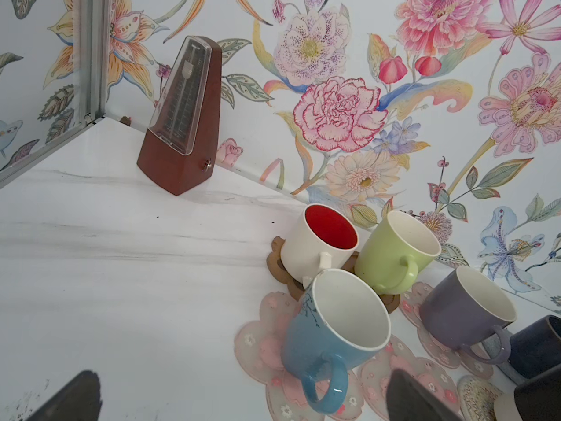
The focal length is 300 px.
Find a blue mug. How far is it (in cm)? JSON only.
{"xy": [340, 296], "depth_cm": 31.7}
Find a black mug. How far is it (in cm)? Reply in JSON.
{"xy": [548, 341], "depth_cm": 41.4}
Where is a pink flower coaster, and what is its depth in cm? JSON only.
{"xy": [261, 336], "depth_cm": 34.8}
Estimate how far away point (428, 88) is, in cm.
49.4
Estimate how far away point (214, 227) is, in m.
0.450
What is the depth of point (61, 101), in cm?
52.3
